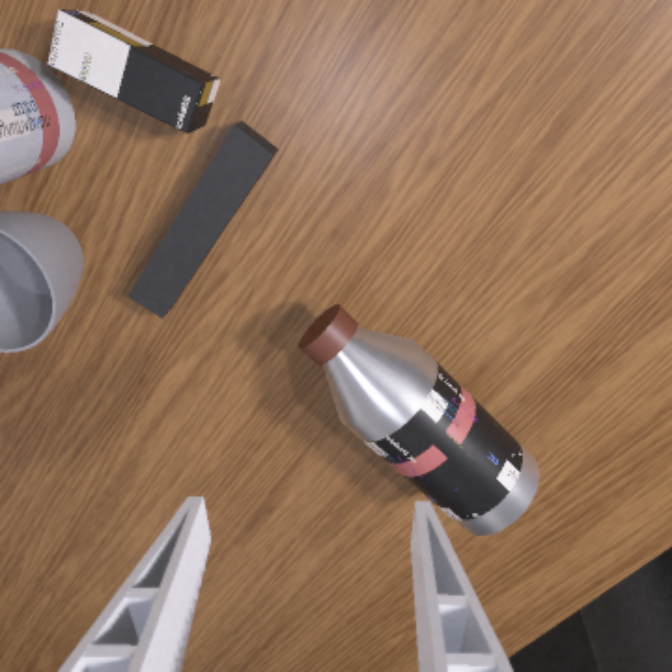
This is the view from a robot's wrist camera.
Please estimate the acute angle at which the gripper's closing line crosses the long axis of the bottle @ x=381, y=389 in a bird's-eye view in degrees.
45°.

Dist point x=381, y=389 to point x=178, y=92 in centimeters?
16.0 cm.

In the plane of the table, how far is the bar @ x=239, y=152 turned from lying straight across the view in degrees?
53°.

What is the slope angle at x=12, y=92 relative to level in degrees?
90°.

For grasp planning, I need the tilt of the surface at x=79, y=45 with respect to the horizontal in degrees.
0°.

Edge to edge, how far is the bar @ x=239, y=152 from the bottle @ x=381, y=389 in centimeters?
6.4 cm.

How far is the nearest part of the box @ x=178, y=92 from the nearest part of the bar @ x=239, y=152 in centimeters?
1.3 cm.

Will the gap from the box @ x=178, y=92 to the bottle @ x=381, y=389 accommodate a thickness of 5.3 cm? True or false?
True.

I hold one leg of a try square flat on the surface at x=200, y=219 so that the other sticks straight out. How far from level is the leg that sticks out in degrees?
90°.

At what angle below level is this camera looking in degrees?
62°.

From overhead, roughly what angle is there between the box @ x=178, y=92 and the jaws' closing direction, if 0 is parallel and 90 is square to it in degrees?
25°.

